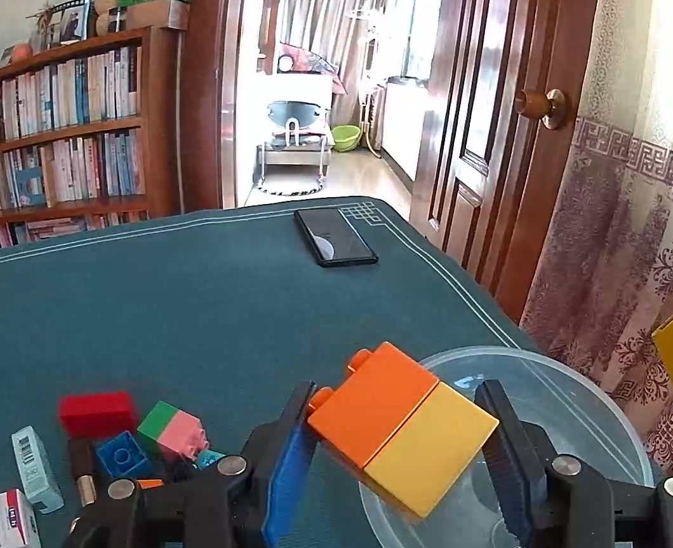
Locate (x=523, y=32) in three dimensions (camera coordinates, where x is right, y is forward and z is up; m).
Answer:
(0.353, 0.609, 0.496)

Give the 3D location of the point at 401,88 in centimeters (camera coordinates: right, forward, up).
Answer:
(62.7, 374.7, 195.5)

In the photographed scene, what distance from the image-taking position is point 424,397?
0.092 m

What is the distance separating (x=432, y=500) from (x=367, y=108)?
4647mm

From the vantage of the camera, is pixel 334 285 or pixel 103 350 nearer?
pixel 103 350

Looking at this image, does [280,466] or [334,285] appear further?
[334,285]

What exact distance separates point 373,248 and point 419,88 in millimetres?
3329

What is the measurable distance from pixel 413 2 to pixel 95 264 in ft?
13.578

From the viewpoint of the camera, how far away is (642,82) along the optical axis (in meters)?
0.371

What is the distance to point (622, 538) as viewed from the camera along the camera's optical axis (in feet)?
0.166

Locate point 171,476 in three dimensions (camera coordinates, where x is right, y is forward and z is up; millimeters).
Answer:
(-110, 209, -125)

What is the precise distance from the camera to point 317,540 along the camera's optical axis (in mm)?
204

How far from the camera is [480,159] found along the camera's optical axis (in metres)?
0.857

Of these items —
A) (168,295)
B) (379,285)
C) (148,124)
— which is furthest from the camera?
(148,124)

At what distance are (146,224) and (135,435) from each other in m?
0.379

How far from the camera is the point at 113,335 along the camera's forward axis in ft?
1.133

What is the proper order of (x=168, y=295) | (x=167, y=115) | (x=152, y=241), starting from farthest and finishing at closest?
(x=167, y=115)
(x=152, y=241)
(x=168, y=295)

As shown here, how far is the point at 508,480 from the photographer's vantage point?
0.074 meters

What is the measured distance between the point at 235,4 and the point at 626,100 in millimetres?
1216

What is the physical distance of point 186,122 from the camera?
1.143 meters

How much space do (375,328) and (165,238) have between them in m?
0.328

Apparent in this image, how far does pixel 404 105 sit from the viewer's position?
3671 mm

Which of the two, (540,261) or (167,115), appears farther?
(167,115)
